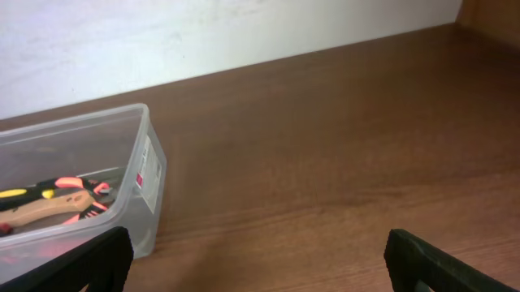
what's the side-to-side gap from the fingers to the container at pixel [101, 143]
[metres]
0.241 metres to the left

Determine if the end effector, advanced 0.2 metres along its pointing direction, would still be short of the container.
yes

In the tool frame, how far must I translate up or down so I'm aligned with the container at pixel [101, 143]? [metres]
0.092 metres down

